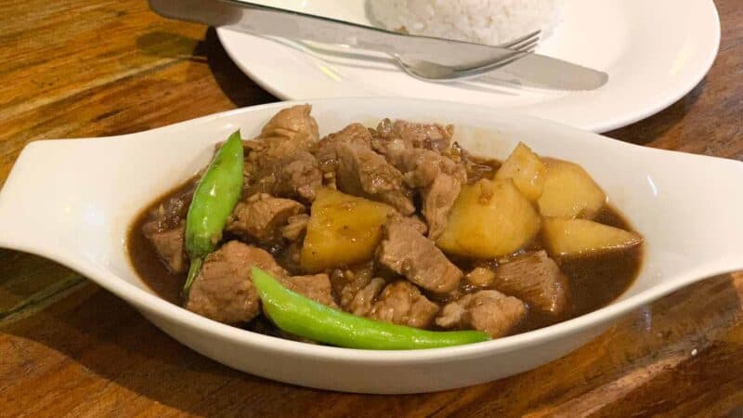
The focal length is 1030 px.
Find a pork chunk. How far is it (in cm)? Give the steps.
Position in the image: (230, 283)
Endpoints: (201, 314), (262, 250)
Apparent span = √((262 − 201)² + (314 − 250)²) = 88 px
Actual span ≈ 2.9 cm
Distance = focal length × actual span ÷ apparent span = 1030 × 2.9 ÷ 88 = 33.9 cm
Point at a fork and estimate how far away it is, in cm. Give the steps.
Position in the image: (468, 71)
Endpoints: (405, 71), (535, 47)
Apparent span = √((535 − 405)² + (71 − 47)²) = 132 px
Actual span ≈ 6.7 cm
Distance = focal length × actual span ÷ apparent span = 1030 × 6.7 ÷ 132 = 52.3 cm
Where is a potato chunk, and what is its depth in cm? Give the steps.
Position in the image: (489, 221)
Endpoints: (436, 241), (531, 206)
Apparent span = √((531 − 436)² + (241 − 206)²) = 101 px
Actual span ≈ 3.7 cm
Distance = focal length × actual span ÷ apparent span = 1030 × 3.7 ÷ 101 = 37.7 cm
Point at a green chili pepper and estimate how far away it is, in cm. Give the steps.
Position in the image: (346, 323)
Endpoints: (261, 301), (489, 338)
Apparent span = √((489 − 261)² + (338 − 301)²) = 231 px
Actual span ≈ 7.4 cm
Distance = focal length × actual span ÷ apparent span = 1030 × 7.4 ÷ 231 = 33.0 cm
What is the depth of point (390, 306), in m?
0.348
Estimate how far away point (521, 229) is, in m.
0.382
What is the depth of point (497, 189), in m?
0.379
